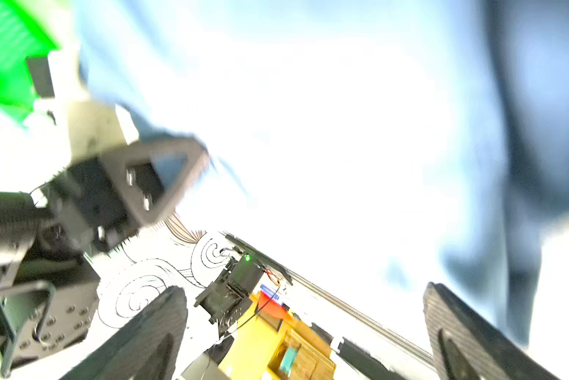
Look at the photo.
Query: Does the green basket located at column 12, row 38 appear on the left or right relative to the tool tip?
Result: Left.
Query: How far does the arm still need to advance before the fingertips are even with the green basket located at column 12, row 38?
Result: 24.1 cm.
